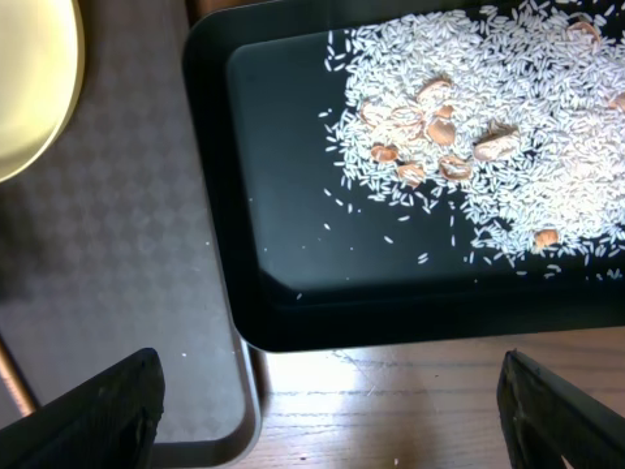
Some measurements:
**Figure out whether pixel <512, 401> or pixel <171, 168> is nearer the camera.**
Pixel <512, 401>.

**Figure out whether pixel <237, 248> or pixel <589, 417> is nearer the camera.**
Pixel <589, 417>.

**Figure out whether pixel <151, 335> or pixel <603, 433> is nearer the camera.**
Pixel <603, 433>.

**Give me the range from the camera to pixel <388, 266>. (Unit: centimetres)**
27 centimeters.

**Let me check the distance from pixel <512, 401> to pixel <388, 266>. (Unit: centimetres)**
18 centimeters.

